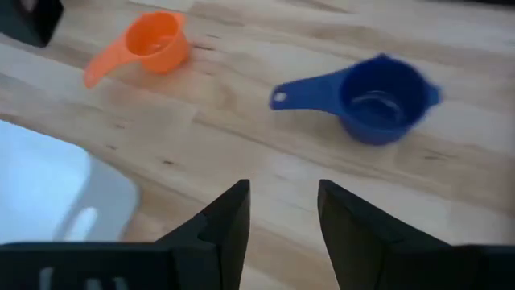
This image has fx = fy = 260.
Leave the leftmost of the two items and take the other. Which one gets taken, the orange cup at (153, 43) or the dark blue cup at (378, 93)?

the dark blue cup

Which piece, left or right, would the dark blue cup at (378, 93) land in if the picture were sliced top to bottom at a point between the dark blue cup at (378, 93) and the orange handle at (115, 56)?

right

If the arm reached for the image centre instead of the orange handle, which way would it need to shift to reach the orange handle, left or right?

left

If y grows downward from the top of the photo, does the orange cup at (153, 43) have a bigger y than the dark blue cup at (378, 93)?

no

